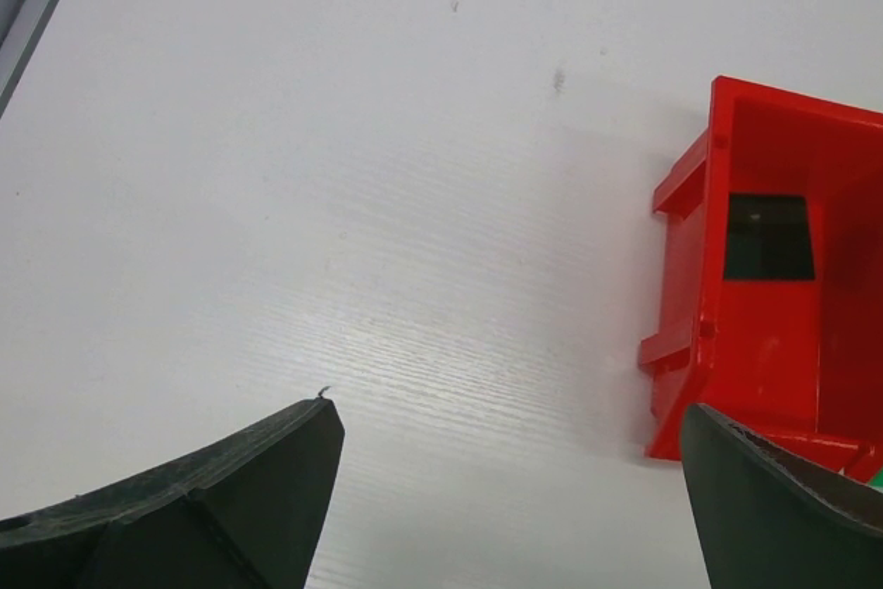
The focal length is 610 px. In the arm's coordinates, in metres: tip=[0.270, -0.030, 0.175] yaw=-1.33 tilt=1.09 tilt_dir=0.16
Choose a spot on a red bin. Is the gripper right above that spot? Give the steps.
Red bin: pixel (797, 197)
Where the gripper would land: (469, 440)
Error right in the picture ≈ 0.187 m
Error up in the picture ≈ 0.141 m
Picture right, in the arm's axes = (cos(yaw), sin(yaw)) = (cos(-1.33), sin(-1.33)) = (0.238, -0.971)
Picture up, in the arm's axes = (-sin(yaw), cos(yaw)) = (0.971, 0.238)
Move = error right * picture right + error up * picture up = 0.187 * (0.238, -0.971) + 0.141 * (0.971, 0.238) = (0.181, -0.148) m
New position = tip + move = (0.270, -0.030) + (0.181, -0.148) = (0.451, -0.178) m
Distance to move = sqrt(0.181^2 + (-0.148)^2) = 0.234 m
Lined up (within 0.02 m)? 0.234 >= 0.02, so no
